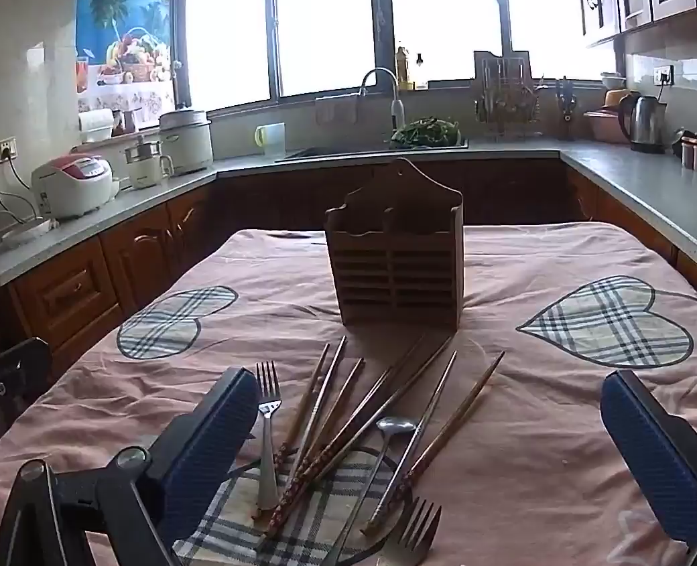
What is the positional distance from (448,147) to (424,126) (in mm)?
229

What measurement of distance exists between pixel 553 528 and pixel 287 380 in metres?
0.280

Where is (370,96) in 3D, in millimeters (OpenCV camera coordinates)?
(83, -920, 1899)

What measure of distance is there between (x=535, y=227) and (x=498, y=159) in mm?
770

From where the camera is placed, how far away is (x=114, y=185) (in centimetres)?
144.4

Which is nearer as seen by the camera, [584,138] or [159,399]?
[159,399]

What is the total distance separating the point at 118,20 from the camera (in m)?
1.680

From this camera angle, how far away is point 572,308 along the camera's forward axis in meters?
0.438

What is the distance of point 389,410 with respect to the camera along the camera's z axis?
34.7 centimetres

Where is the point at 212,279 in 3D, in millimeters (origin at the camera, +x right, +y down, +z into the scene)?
(-233, -3, 677)

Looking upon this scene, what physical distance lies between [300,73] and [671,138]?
6.385ft

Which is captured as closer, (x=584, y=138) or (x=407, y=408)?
(x=407, y=408)

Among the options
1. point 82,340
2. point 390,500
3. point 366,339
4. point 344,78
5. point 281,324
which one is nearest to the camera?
point 390,500

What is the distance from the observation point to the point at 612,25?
1124mm

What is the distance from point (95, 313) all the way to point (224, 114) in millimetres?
1558

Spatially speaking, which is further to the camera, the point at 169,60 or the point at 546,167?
the point at 169,60

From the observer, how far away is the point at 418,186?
461 mm

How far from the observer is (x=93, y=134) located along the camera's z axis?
1.578m

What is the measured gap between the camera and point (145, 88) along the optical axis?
202.9cm

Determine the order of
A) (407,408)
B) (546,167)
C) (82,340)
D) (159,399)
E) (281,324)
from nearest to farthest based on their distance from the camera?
(407,408) → (159,399) → (281,324) → (82,340) → (546,167)

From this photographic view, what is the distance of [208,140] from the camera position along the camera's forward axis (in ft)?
6.072

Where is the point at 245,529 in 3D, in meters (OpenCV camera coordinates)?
(-0.080, 0.174, 0.250)

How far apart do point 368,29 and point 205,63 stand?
1.084 meters
